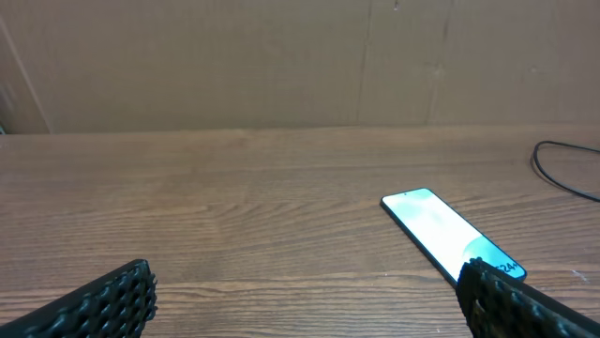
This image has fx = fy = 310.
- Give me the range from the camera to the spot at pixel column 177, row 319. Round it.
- The camera is 26 cm from the spot at pixel column 177, row 319.
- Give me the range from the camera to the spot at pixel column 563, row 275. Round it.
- The camera is 30 cm from the spot at pixel column 563, row 275.
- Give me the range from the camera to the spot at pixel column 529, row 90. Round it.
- The camera is 62 cm from the spot at pixel column 529, row 90.
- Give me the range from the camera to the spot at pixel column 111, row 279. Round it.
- The camera is 8 cm from the spot at pixel column 111, row 279.
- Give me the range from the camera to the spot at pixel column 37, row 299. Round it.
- The camera is 28 cm from the spot at pixel column 37, row 299.
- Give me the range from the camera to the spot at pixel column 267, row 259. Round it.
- The camera is 32 cm from the spot at pixel column 267, row 259.
